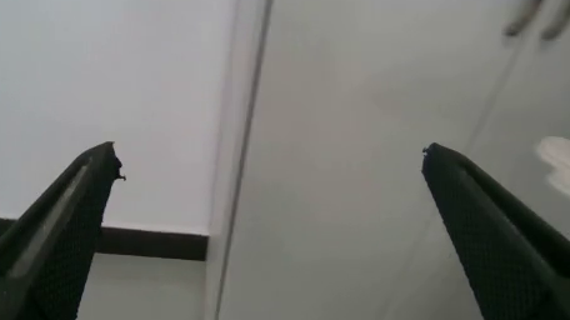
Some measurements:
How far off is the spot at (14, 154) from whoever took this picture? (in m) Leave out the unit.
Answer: 0.618
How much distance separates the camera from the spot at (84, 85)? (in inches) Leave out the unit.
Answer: 23.0
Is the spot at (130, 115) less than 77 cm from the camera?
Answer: yes
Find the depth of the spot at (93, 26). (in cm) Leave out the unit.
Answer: 54.6
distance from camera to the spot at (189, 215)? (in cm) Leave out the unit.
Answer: 73.1
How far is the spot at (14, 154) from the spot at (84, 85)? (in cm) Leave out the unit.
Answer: 17.8
